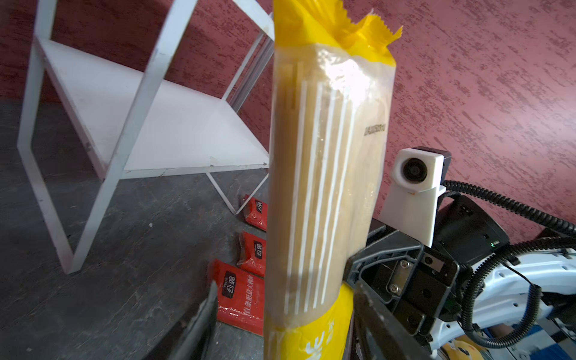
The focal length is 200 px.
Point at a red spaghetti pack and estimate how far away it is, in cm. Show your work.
Pixel: (256, 208)
Opposite edges: (252, 225), (262, 202)
Size in pixels = √((262 − 252)² + (225 − 202)²) = 25 px
Physical size ≈ 6.3 cm
Depth = focal length × physical size / size in pixels = 200 × 6.3 / 25 = 50.4 cm
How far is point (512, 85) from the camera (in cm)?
51.5
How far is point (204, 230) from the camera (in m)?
0.404
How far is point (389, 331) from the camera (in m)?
0.065
